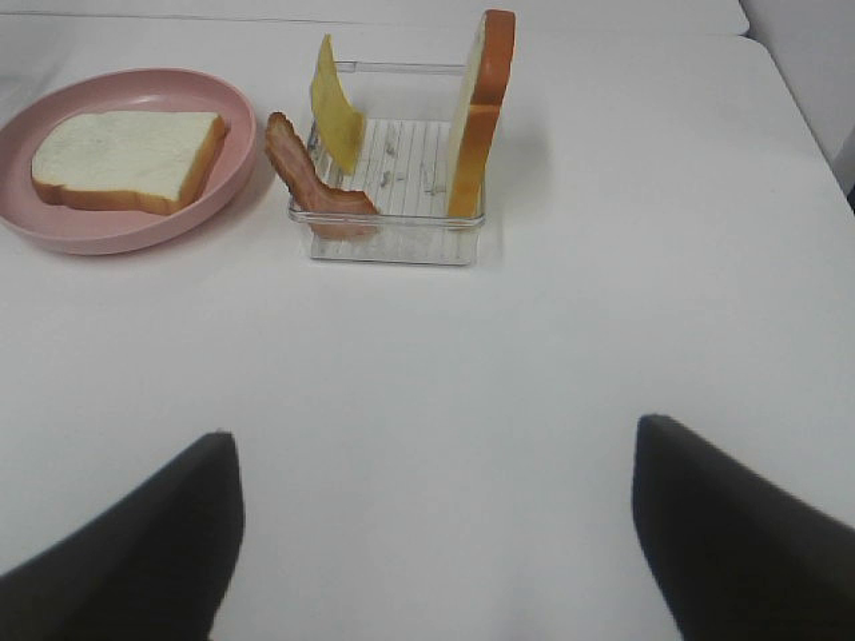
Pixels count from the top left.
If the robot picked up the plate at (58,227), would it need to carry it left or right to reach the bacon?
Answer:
right
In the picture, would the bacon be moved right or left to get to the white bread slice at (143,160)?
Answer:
left
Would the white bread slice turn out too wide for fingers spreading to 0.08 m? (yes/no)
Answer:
yes
